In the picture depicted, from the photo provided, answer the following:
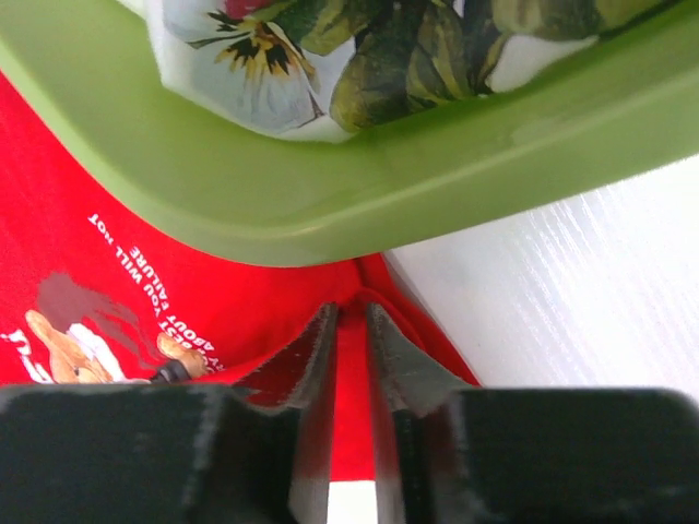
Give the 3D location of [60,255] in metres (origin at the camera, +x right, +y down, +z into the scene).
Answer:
(-0.205, -0.006, 0.295)

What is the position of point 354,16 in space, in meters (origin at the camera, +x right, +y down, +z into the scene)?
(0.000, -0.049, 0.084)

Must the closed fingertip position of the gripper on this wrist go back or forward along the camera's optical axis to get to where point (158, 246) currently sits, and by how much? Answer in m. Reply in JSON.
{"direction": "forward", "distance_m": 0.084}

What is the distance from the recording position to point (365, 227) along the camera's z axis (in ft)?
0.223

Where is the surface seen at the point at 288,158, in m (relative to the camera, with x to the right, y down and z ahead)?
(-0.016, -0.026, 0.103)

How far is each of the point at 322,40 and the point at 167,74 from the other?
36 mm

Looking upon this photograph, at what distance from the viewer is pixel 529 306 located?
14.6 cm

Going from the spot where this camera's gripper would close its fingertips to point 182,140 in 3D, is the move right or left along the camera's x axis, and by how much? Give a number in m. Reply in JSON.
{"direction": "left", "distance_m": 0.040}

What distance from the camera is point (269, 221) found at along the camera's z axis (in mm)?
83

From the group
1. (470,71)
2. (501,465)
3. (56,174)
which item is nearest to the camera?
(501,465)

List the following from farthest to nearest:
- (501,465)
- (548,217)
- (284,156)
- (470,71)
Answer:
(548,217), (284,156), (470,71), (501,465)

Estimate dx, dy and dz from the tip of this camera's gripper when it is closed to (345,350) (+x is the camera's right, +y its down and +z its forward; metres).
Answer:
(-0.003, 0.022, 0.046)

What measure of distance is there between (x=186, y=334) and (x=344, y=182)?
0.672ft

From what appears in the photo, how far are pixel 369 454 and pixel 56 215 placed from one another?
243 mm

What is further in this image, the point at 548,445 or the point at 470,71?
the point at 470,71

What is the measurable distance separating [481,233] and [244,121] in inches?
3.25

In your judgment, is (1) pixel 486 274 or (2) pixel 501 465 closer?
(2) pixel 501 465

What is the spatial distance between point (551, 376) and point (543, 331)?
2.0 cm

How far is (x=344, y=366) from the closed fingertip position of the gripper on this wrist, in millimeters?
60

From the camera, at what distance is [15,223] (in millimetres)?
303

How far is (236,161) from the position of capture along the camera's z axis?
4.00 inches

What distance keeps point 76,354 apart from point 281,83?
369 mm

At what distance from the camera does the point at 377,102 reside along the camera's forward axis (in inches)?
3.40

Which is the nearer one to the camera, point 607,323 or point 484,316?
point 607,323

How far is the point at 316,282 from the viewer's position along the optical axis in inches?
7.32

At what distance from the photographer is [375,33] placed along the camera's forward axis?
8.2 centimetres

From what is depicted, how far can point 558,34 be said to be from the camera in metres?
0.067
